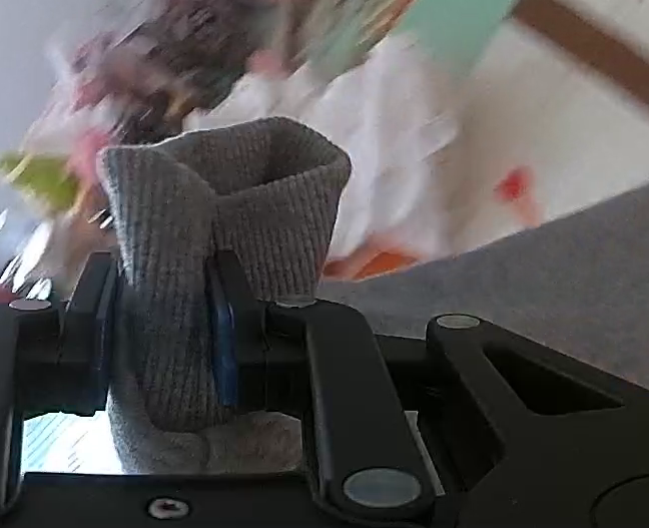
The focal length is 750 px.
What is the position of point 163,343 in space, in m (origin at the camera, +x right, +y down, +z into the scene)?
(-0.025, 0.013, 0.119)

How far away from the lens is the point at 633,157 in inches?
15.06

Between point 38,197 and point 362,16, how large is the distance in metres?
0.474

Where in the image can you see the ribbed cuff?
(232, 200)

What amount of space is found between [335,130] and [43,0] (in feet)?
3.384

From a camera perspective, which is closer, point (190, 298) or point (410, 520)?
point (410, 520)

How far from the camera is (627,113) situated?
39.6cm

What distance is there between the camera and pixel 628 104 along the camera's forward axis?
15.66 inches

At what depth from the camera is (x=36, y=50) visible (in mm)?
1363

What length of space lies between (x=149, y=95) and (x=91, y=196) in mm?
157

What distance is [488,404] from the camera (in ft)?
0.253

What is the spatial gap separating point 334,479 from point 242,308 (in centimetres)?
4.3

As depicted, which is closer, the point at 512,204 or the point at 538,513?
the point at 538,513

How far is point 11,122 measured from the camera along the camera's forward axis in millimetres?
1442

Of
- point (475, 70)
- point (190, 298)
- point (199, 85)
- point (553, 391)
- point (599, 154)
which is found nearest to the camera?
point (553, 391)

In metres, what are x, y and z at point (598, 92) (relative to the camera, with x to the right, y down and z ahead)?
(0.166, -0.093, 0.420)

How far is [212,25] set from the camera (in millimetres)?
771

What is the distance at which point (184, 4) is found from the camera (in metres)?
0.759
